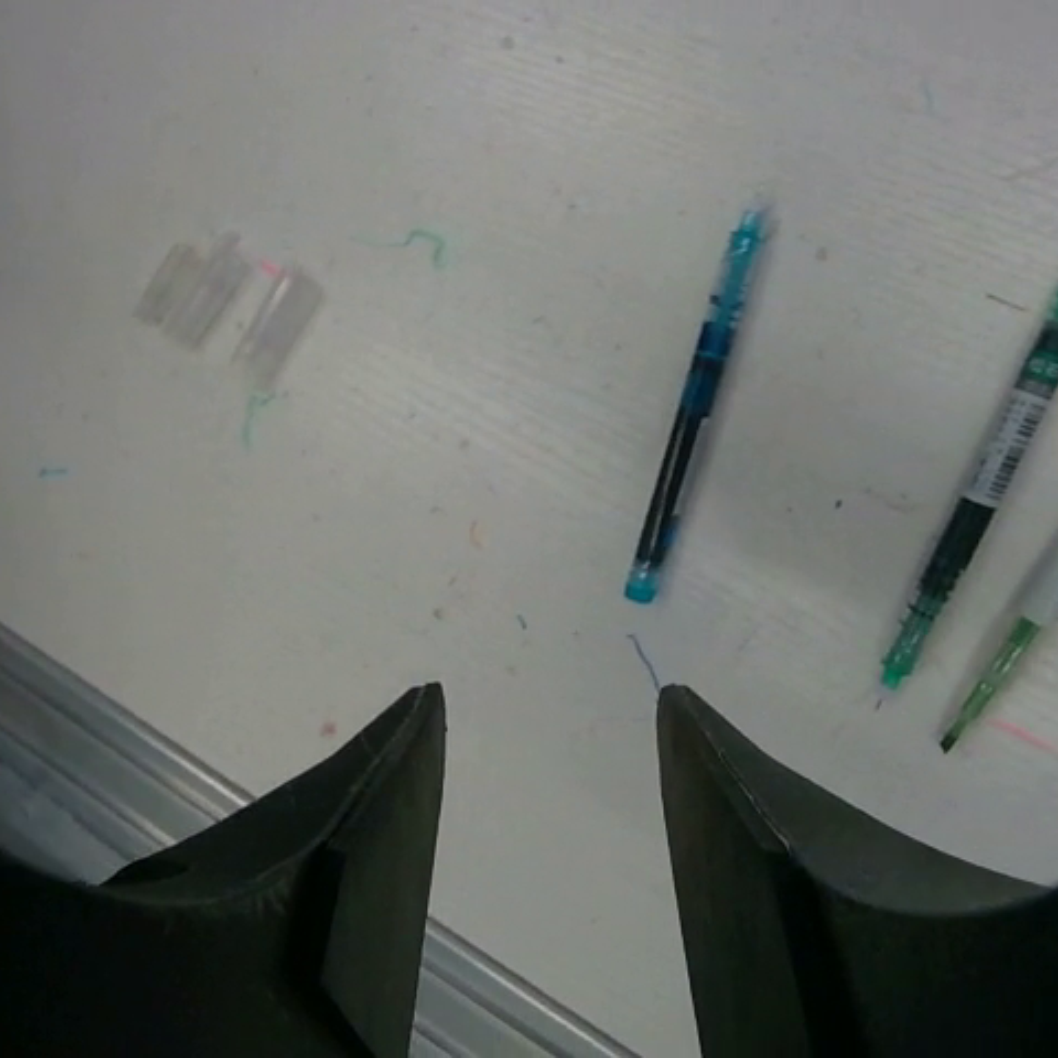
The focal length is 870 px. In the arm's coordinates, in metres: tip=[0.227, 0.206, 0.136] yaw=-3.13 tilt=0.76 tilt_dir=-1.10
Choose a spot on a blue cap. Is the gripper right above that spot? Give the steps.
Blue cap: at (640, 589)
Spot straight below the gripper: (711, 524)
Offset right in the picture ≈ -0.019 m
Offset up in the picture ≈ -0.020 m
Picture right, in the arm's axes = (cos(yaw), sin(yaw)) = (cos(-3.13), sin(-3.13)) = (-1.000, -0.012)
Picture up, in the arm's axes = (-sin(yaw), cos(yaw)) = (0.012, -1.000)
Move = offset right × picture right + offset up × picture up = -0.019 × (-1.000, -0.012) + (-0.020) × (0.012, -1.000) = (0.019, 0.020) m
New position = tip + move = (0.227, 0.206) + (0.019, 0.020) = (0.246, 0.226) m
Distance to move = √(0.019² + 0.020²) = 0.028 m
Lined up (within 0.02 m)? 0.028 ≥ 0.02, so no
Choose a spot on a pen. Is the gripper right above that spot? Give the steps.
Pen: at (743, 252)
Spot straight below the gripper: (711, 524)
Offset right in the picture ≈ 0.008 m
Offset up in the picture ≈ 0.077 m
Picture right, in the arm's axes = (cos(yaw), sin(yaw)) = (cos(-3.13), sin(-3.13)) = (-1.000, -0.012)
Picture up, in the arm's axes = (-sin(yaw), cos(yaw)) = (0.012, -1.000)
Move = offset right × picture right + offset up × picture up = 0.008 × (-1.000, -0.012) + 0.077 × (0.012, -1.000) = (-0.007, -0.077) m
New position = tip + move = (0.227, 0.206) + (-0.007, -0.077) = (0.220, 0.129) m
Distance to move = √((-0.007)² + (-0.077)²) = 0.077 m
Lined up (within 0.02 m)? 0.077 ≥ 0.02, so no
